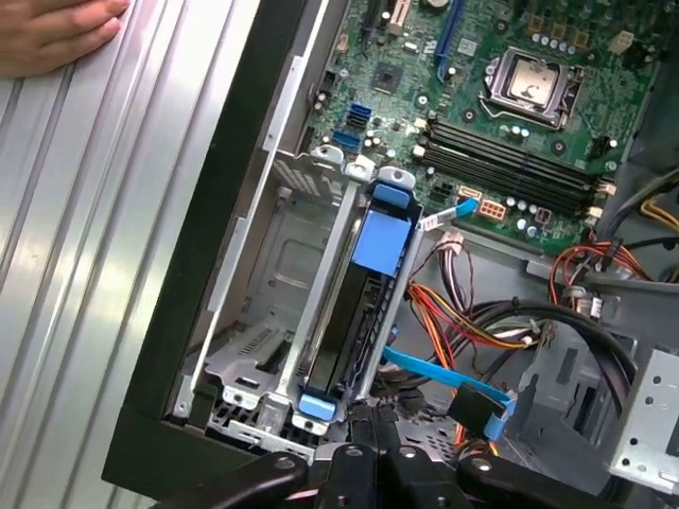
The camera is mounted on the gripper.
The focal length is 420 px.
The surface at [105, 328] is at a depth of 36.6 centimetres.
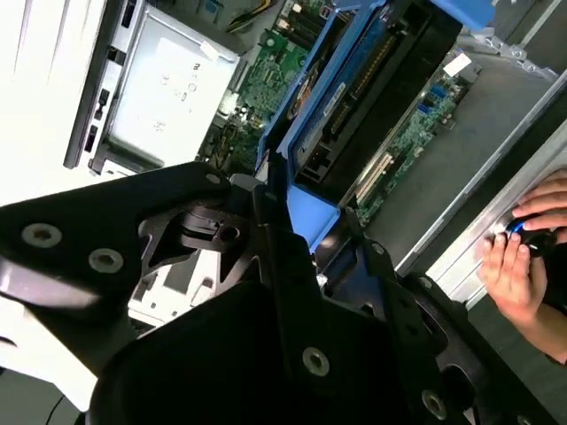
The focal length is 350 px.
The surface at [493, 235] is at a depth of 53.7 centimetres.
